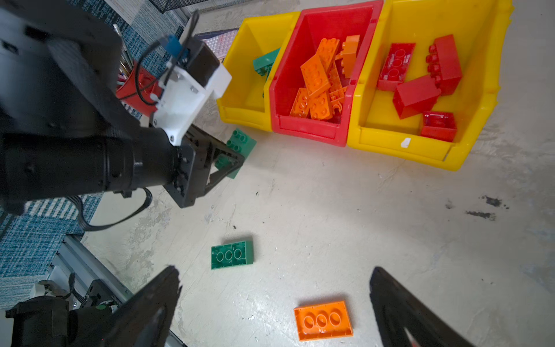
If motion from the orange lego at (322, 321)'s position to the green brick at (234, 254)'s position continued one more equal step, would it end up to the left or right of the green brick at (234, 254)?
left
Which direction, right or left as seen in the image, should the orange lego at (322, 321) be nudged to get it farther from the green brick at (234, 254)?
right
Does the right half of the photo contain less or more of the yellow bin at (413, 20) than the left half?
more
